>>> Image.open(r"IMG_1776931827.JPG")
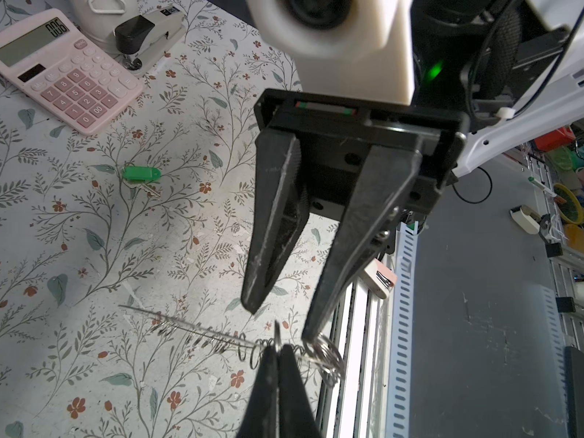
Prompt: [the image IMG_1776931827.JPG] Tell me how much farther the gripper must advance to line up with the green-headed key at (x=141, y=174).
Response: 27.8 centimeters

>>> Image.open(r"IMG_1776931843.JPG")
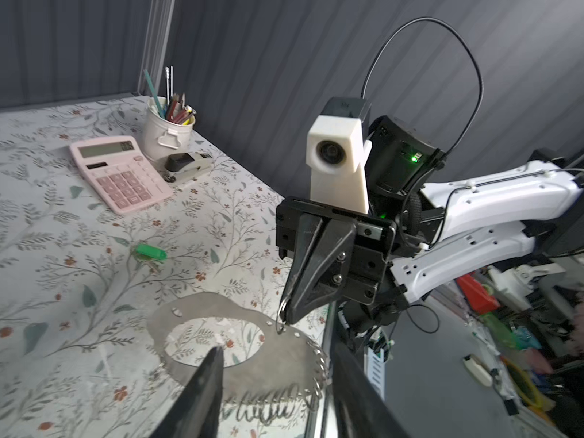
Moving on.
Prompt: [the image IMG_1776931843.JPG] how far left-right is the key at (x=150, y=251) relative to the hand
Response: Left: 20.1 centimeters

